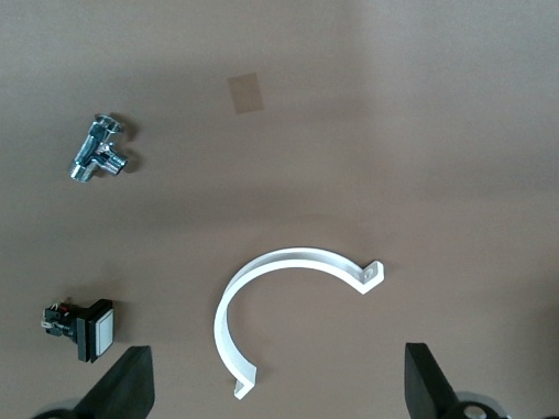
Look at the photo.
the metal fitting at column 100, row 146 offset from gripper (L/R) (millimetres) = 161 to the left
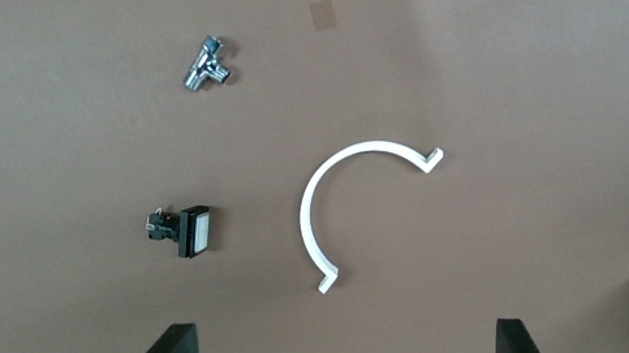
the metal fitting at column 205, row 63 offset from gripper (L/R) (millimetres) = 176 to the left
